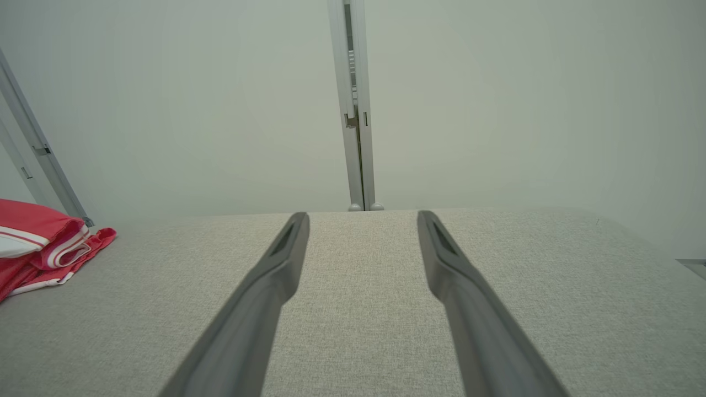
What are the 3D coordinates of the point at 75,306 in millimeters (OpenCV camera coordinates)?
(-350, 138, 327)

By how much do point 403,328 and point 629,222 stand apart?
82.9 cm

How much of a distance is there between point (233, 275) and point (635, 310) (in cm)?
44.3

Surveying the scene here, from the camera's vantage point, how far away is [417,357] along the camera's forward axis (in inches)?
9.23

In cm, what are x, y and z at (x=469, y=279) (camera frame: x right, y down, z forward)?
(3.4, 2.4, 8.0)

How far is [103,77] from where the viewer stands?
0.734m

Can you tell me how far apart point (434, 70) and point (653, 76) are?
0.474 meters

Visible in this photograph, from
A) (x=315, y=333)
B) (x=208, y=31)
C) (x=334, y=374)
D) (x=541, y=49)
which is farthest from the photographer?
(x=208, y=31)

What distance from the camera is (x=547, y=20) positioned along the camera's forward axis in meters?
0.556

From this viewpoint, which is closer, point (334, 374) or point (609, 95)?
point (334, 374)

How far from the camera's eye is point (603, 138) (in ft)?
2.079

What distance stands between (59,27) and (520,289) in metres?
1.198

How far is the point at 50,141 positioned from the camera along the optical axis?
84.2 cm

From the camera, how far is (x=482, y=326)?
67 mm

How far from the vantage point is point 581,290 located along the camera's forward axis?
283 mm

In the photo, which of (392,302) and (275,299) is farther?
(392,302)

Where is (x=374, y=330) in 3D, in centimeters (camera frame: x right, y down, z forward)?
(2.1, 12.8, 26.1)

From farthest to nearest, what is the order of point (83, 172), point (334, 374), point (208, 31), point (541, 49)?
point (83, 172), point (208, 31), point (541, 49), point (334, 374)

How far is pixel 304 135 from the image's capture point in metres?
0.744

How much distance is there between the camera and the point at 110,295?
34.0 centimetres

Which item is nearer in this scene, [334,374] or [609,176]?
[334,374]

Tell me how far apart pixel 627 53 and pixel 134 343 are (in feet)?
3.203

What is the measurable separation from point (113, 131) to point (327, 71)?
0.685 m
